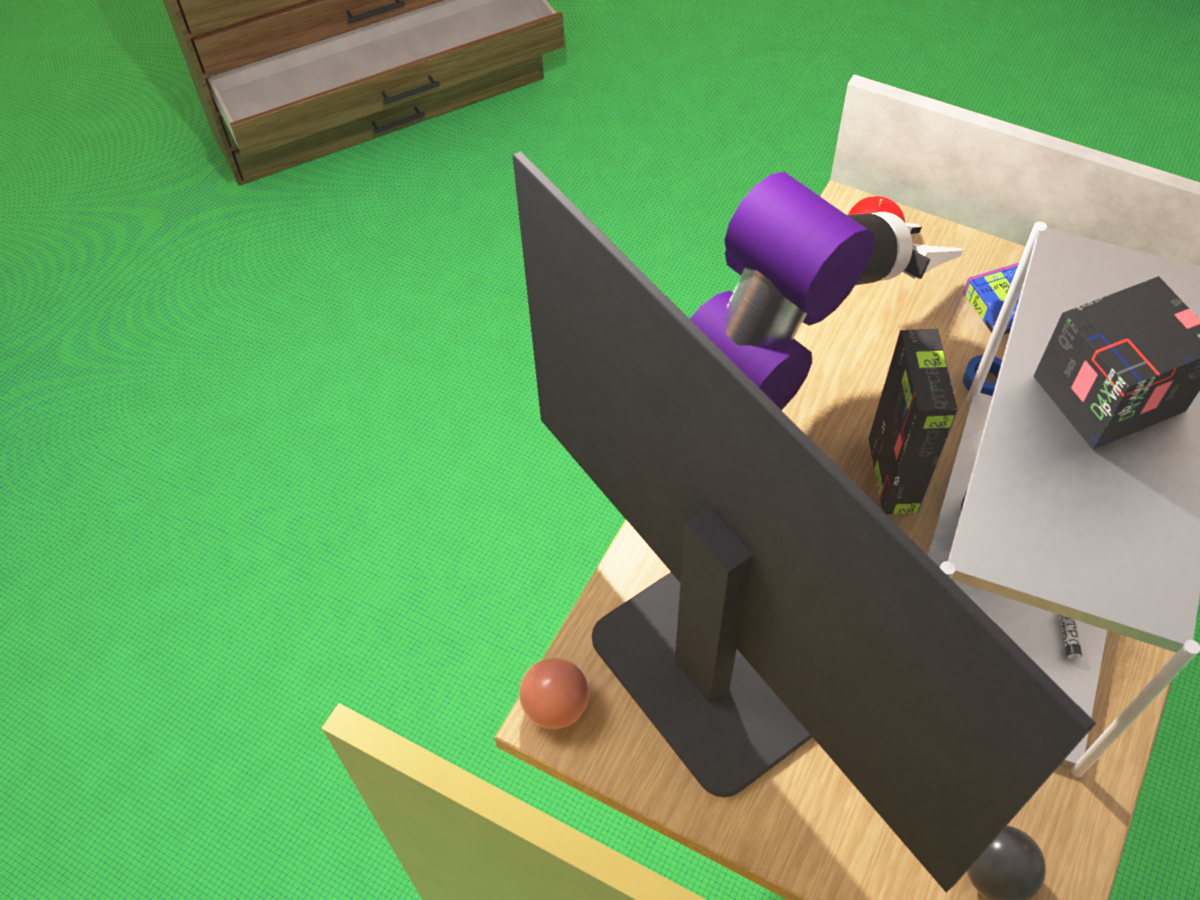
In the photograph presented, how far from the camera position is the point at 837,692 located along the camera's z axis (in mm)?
945

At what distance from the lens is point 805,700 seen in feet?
3.324

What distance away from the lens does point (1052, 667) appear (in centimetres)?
116.6

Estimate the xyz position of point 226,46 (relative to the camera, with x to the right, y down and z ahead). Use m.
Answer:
(-0.788, -0.851, 2.525)

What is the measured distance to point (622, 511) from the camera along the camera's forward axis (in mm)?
1167

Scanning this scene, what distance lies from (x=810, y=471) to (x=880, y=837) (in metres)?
0.471

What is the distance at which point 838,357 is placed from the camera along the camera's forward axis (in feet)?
4.608

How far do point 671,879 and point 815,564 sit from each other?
4.006 feet

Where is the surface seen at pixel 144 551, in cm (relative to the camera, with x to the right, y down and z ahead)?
(-86.6, 19.3, 227.5)

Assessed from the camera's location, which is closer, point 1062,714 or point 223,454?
point 1062,714

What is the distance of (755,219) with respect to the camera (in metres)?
1.093

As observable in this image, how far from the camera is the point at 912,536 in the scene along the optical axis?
1269mm

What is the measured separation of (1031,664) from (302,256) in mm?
2271

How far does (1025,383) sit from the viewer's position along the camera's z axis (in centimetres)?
103.3

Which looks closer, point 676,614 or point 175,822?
point 676,614

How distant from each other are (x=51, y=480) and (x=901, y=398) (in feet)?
5.987

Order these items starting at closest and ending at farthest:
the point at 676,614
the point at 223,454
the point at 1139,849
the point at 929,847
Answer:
the point at 929,847 < the point at 676,614 < the point at 1139,849 < the point at 223,454
